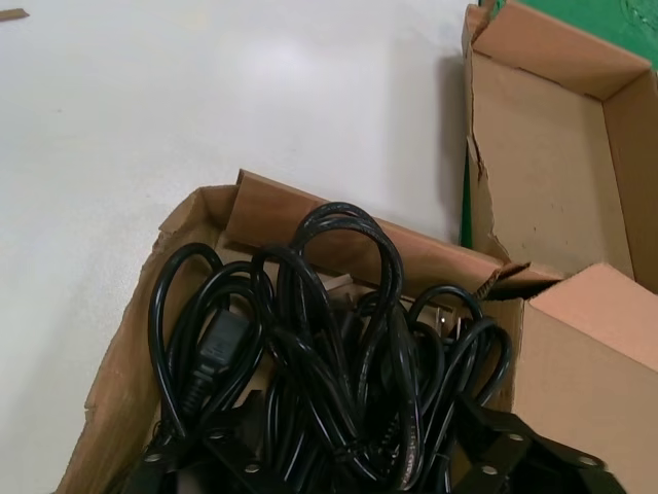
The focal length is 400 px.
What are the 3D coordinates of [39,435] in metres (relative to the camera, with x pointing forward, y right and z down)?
(0.205, -0.150, 0.096)

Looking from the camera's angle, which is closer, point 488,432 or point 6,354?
point 488,432

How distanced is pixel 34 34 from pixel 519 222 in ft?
1.26

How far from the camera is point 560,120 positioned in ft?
1.30

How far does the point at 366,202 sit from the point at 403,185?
0.122 feet

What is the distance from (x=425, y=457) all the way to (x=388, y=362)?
0.184 feet

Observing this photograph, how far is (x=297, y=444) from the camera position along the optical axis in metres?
0.20

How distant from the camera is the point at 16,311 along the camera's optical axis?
0.22 meters

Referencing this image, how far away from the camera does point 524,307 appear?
253 millimetres

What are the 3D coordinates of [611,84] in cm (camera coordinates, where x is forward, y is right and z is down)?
(40.7, 28.6, -16.8)

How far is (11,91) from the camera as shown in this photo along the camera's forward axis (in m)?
0.25

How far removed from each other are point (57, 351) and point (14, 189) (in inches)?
3.91

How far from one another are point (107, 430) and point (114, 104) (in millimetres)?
210

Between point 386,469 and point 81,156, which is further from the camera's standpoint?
point 81,156

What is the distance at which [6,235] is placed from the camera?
22.6 centimetres

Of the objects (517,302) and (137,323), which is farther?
(517,302)

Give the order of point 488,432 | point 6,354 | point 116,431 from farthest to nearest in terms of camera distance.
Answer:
point 6,354 > point 116,431 > point 488,432

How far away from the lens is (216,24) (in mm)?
317

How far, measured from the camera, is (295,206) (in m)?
0.22

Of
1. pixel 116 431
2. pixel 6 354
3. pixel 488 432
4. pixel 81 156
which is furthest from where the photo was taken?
pixel 81 156

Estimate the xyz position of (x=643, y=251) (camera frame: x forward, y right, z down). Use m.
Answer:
(0.361, 0.283, 0.002)

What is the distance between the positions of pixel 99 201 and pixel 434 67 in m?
0.31

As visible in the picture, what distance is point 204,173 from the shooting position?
27.6 cm
